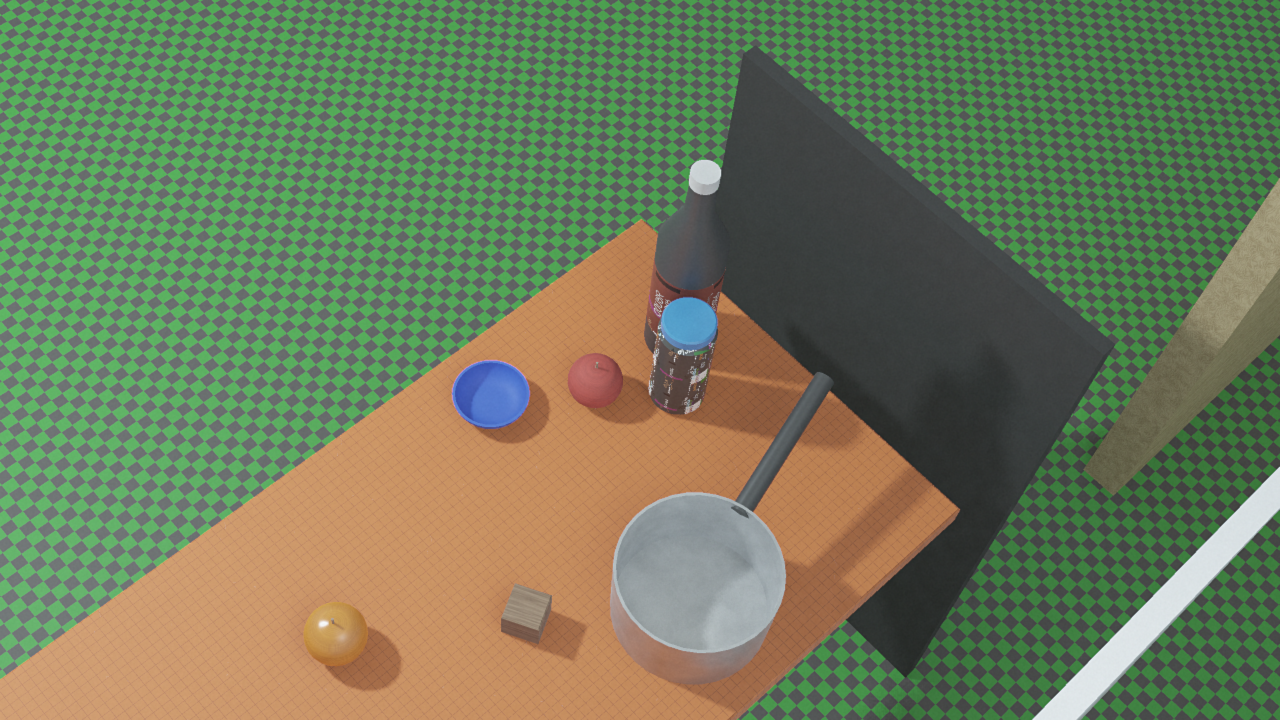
the bowl near (490,394) distance from viewpoint (meters) ... 1.77
the pot near (705,571) distance from lens (meters) ... 1.68
depth at the jar near (683,355) (meters) ... 1.66
true distance the block near (526,613) to the pot near (705,571) (meters) ... 0.20
the block near (526,613) range from camera (meters) ... 1.60
depth at the spot at pixel (784,683) (meters) ... 2.44
